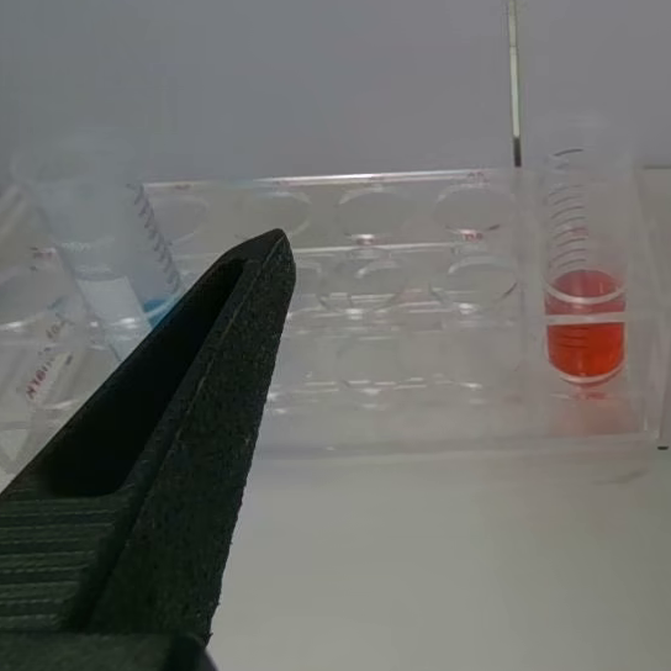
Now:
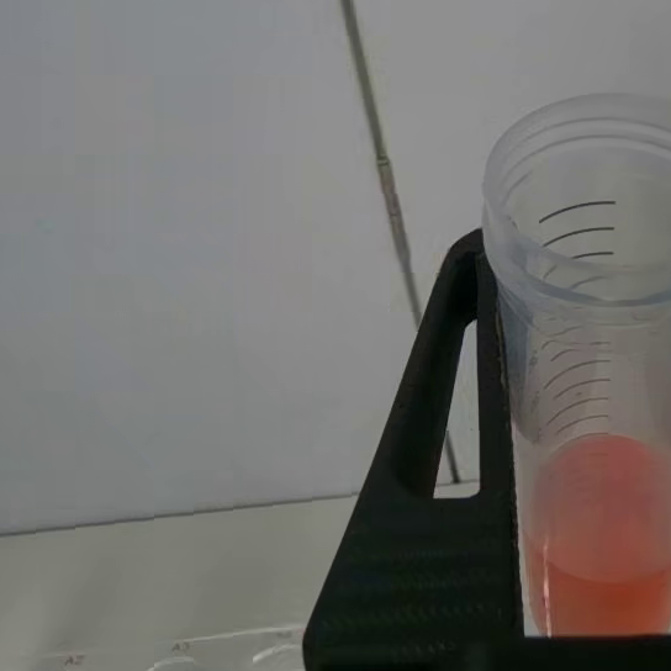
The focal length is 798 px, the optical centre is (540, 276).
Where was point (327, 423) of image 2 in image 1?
[393, 82]
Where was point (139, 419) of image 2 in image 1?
[218, 59]
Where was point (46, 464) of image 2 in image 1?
[122, 111]
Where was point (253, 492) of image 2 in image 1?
[313, 166]
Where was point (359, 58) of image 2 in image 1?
out of view
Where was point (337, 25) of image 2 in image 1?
out of view
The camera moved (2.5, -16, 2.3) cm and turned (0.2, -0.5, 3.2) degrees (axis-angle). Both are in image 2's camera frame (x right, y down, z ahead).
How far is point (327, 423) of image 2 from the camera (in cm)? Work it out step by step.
Same point in image 1: (393, 82)
Lens distortion: small
With the camera's turn undone = (393, 82) rotated by (-0.2, 0.5, -3.2) degrees = (390, 94)
Shift in y = 94 − 423 = -329 px
Pixels from centre = 94 − 276 = -182 px
Depth = (focal length × move down − pixels from centre × move ahead) ÷ shift = (798 × (-16) − (-182) × 2.3) ÷ (-329) = (-12768 − (-418.6)) ÷ (-329) = -12349.4 ÷ (-329) = 37.5 cm
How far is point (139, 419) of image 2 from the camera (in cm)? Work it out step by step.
Same point in image 1: (218, 59)
Lens distortion: small
With the camera's turn undone = (218, 59) rotated by (-0.2, 0.5, -3.2) degrees = (215, 81)
Shift in y = 81 − 419 = -338 px
Pixels from centre = 81 − 276 = -195 px
Depth = (focal length × move down − pixels from centre × move ahead) ÷ shift = (798 × (-16) − (-195) × 2.3) ÷ (-338) = (-12768 − (-448.5)) ÷ (-338) = -12319.5 ÷ (-338) = 36.4 cm
